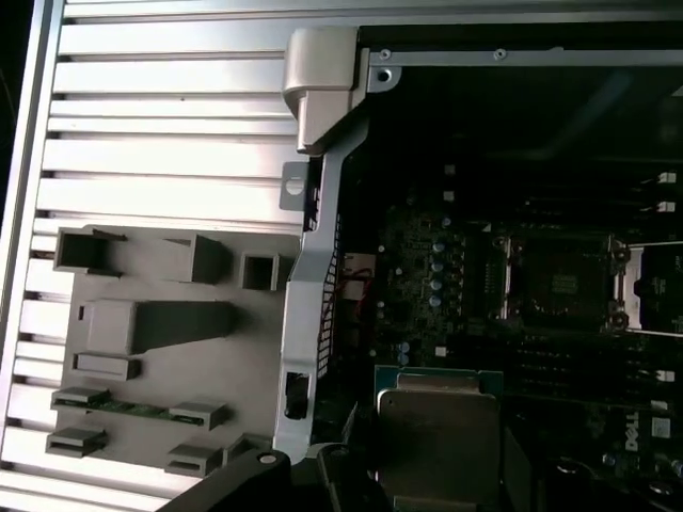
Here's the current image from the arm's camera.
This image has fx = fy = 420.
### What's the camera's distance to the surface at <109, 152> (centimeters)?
36.7 centimeters

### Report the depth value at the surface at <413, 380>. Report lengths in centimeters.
14.1 centimeters

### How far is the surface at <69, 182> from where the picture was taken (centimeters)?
37.0 centimeters

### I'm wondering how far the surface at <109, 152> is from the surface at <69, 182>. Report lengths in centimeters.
4.5 centimeters

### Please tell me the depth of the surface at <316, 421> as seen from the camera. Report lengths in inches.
7.1 inches

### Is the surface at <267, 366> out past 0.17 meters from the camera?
yes

